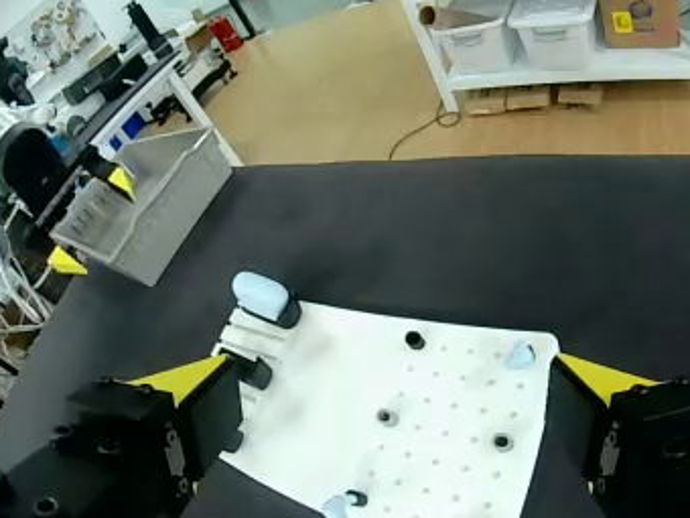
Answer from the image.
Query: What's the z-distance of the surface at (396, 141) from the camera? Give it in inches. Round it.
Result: 71 inches
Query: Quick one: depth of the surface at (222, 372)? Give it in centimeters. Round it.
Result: 10 centimeters
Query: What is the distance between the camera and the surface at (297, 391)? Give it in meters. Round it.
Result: 0.33 meters
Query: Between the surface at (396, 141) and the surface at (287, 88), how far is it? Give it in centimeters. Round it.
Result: 130 centimeters
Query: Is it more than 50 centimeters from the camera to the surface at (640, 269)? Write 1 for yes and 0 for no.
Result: 0
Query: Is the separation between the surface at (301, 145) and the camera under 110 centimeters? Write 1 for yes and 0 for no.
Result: 0
